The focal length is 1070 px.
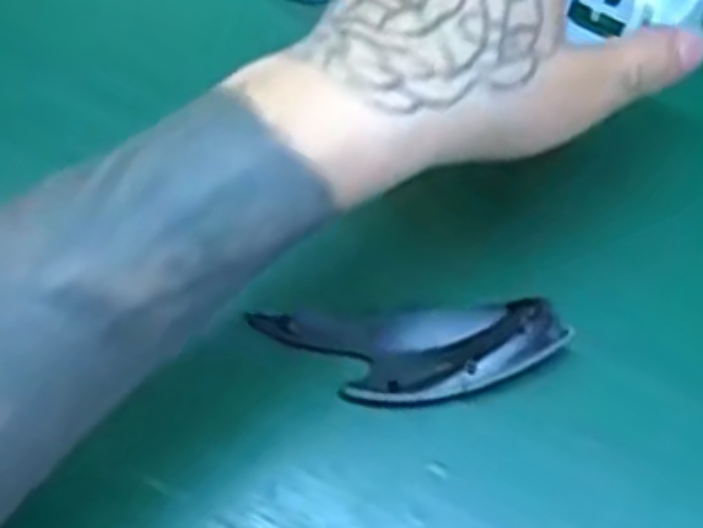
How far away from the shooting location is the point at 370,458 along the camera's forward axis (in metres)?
0.348

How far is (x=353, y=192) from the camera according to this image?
0.287 m

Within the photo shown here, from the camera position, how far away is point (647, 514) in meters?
0.335

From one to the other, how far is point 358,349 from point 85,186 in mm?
119

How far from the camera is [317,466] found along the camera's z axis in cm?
34.9

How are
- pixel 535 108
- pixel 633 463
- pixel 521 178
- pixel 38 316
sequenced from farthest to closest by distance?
pixel 521 178 > pixel 633 463 > pixel 535 108 > pixel 38 316

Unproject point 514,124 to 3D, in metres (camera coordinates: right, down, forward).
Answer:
(0.047, -0.040, 0.305)

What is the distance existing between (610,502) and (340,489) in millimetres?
86

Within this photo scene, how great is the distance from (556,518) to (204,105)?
166mm

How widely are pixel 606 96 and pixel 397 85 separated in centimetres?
7.3

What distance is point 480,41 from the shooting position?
294 millimetres

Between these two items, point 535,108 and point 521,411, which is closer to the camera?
point 535,108

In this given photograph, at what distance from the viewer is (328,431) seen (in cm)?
35.2

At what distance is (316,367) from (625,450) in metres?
0.106

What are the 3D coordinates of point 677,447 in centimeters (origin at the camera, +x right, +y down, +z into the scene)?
(10.8, 6.1, 34.5)

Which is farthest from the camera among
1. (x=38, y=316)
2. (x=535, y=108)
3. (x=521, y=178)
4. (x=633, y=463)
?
(x=521, y=178)

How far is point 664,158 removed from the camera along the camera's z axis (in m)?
0.380

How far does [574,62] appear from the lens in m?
0.308

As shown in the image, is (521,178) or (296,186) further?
(521,178)

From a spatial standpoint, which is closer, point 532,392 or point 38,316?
point 38,316

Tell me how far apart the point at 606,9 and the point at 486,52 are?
0.433ft

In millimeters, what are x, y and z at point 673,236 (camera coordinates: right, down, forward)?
(115, -10, 373)

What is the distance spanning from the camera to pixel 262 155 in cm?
27.7
